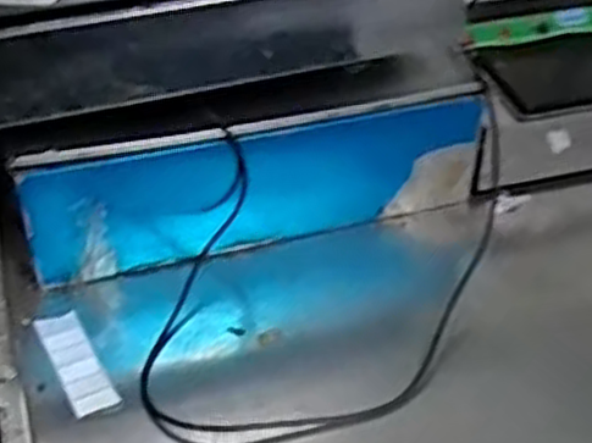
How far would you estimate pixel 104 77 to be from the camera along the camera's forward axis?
2.571 ft

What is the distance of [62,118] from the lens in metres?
0.800

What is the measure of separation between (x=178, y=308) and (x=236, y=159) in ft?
0.518

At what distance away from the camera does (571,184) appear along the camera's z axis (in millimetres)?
1060

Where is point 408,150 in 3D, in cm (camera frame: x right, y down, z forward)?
(12.0, -7.5, 96.5)

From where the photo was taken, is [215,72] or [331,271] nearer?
[215,72]

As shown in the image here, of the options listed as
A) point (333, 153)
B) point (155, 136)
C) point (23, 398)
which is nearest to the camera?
point (23, 398)

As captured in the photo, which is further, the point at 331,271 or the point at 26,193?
the point at 331,271

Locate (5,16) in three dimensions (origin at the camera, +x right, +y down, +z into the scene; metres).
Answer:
(-0.240, -0.169, 0.752)

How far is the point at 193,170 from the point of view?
0.882 m

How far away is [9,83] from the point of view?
0.768 m

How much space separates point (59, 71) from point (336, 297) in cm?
36.6

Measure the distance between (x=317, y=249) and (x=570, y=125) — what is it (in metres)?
0.316

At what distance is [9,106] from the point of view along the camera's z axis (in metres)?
0.779

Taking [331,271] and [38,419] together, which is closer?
[38,419]

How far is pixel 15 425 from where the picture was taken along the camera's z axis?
0.711 metres

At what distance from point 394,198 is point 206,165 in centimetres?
22.3

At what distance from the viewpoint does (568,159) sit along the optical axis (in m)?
1.028

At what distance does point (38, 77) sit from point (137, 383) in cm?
28.6

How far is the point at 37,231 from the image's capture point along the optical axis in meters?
0.869

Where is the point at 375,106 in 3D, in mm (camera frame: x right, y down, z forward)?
(82, -117, 930)

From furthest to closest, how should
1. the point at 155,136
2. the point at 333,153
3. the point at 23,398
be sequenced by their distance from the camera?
1. the point at 333,153
2. the point at 155,136
3. the point at 23,398

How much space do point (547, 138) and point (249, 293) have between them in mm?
375
